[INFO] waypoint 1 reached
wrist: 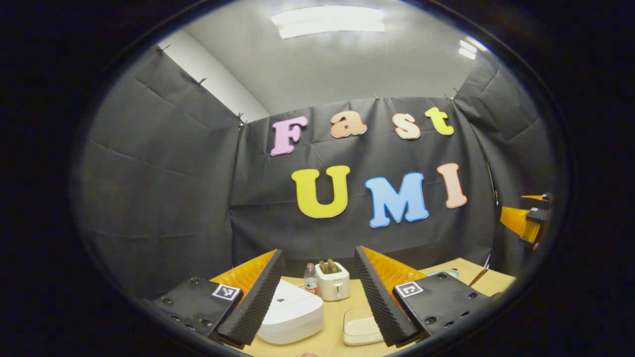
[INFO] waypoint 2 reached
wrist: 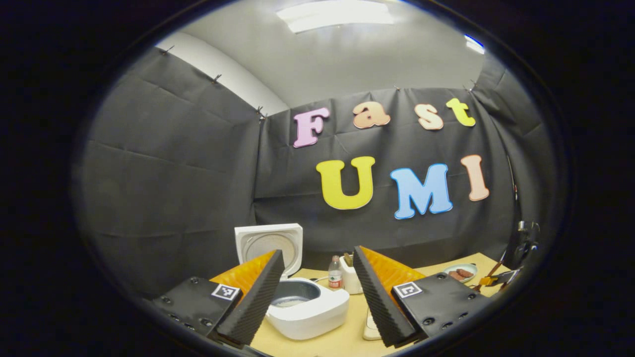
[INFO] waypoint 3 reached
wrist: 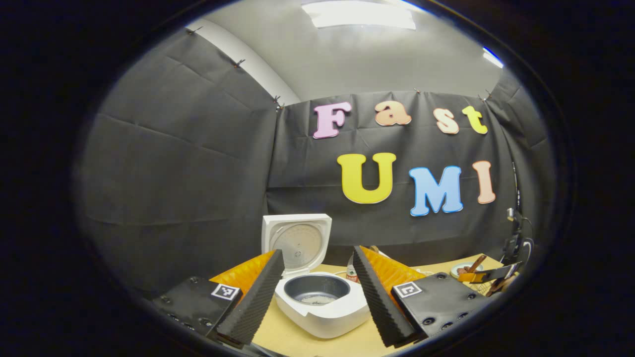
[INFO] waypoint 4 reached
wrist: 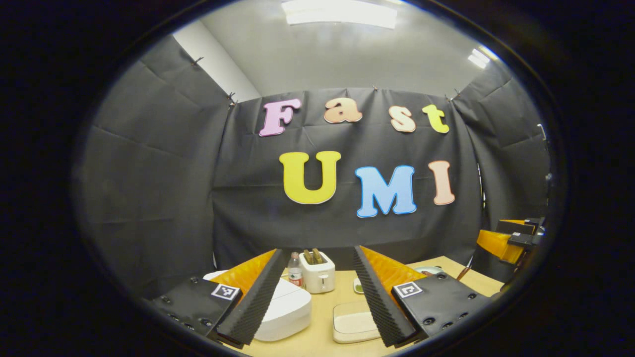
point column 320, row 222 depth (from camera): 728 mm
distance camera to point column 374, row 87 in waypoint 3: 2236 mm
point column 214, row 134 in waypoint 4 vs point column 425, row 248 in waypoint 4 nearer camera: point column 425, row 248 in waypoint 4
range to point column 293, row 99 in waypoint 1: 2703 mm
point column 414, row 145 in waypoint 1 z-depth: 879 mm
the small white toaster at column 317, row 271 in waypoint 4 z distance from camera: 460 mm
